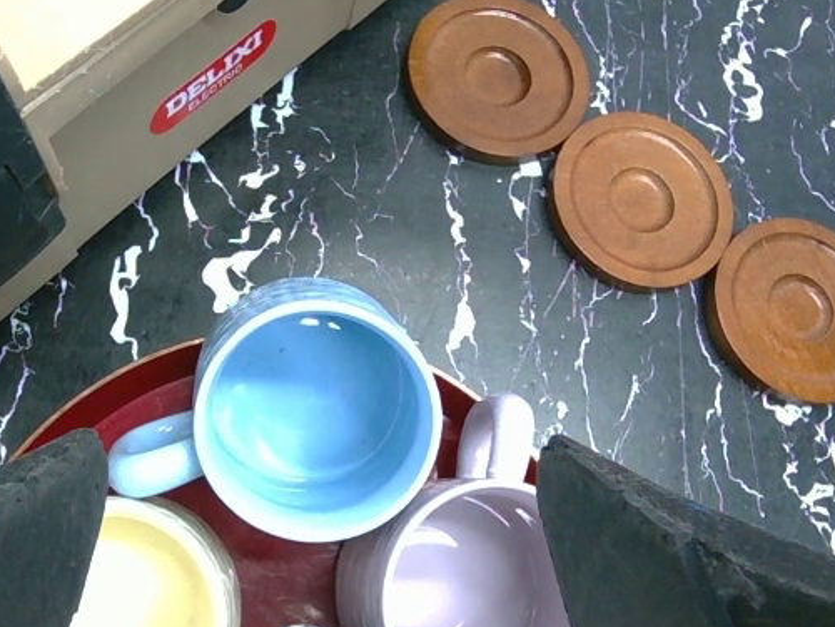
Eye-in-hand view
- If a robot wrongly reported which side of the mauve mug at pixel (445, 586) the light blue mug at pixel (306, 435) is on, what did it report, right or left?
- right
- After swapping the positions of the mauve mug at pixel (445, 586) and the light blue mug at pixel (306, 435) in an editor, which side of the light blue mug at pixel (306, 435) is the mauve mug at pixel (445, 586) on, left or right?
- left
- To crop the mauve mug at pixel (445, 586) out of the photo while keeping the light blue mug at pixel (306, 435), which edge should you trim from: top or bottom?
- bottom
